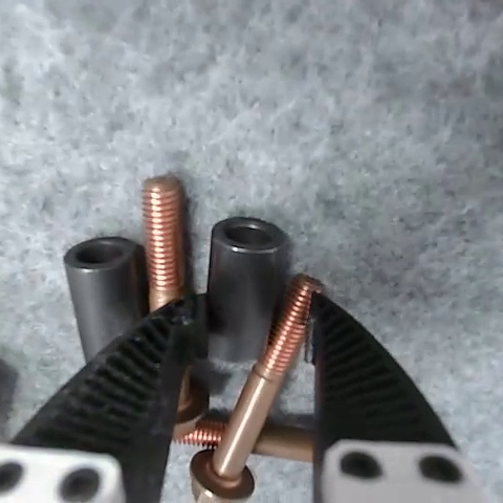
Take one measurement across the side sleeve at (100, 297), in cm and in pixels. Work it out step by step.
Real size ~ 1.9 cm
Endpoints: (72, 304), (148, 287)
Size in pixels = sqrt((148 - 72)**2 + (304 - 287)**2) = 78 px
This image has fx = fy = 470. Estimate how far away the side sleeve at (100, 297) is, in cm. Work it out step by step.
Depth = focal length * real size / size in pixels = 470 * 1.9 / 78 = 11.4 cm
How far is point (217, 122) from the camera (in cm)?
10.8
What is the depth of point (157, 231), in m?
0.113
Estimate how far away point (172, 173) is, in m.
0.114
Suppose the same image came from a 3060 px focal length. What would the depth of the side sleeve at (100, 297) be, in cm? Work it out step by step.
Depth = focal length * real size / size in pixels = 3060 * 1.9 / 78 = 74.5 cm
